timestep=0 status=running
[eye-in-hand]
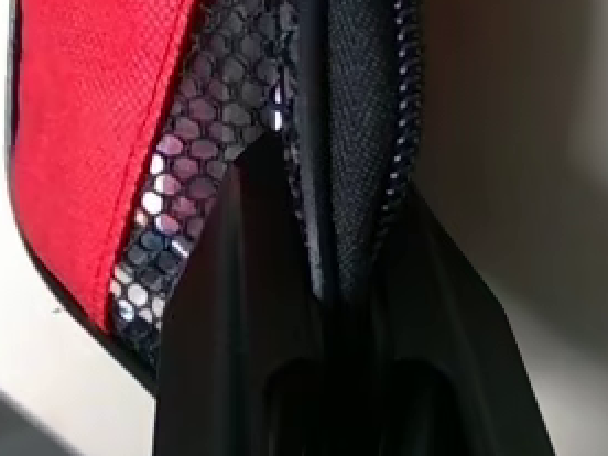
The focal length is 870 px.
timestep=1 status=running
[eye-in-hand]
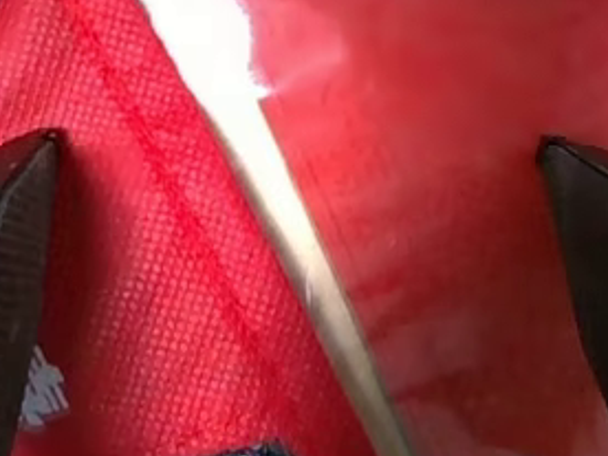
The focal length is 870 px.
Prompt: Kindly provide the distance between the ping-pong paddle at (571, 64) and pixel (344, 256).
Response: I get 4.7 cm.

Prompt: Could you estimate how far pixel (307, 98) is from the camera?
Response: It's roughly 13.1 cm from the lens.

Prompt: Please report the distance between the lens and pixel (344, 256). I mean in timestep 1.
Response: I'd estimate 13.4 cm.

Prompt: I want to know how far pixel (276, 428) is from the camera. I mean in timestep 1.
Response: Its depth is about 13.5 cm.

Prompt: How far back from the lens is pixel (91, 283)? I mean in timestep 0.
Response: 15.3 cm from the camera.

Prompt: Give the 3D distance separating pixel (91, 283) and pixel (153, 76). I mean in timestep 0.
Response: About 4.4 cm apart.

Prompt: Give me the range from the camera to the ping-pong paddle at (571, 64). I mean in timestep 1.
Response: About 13.6 cm from the camera.

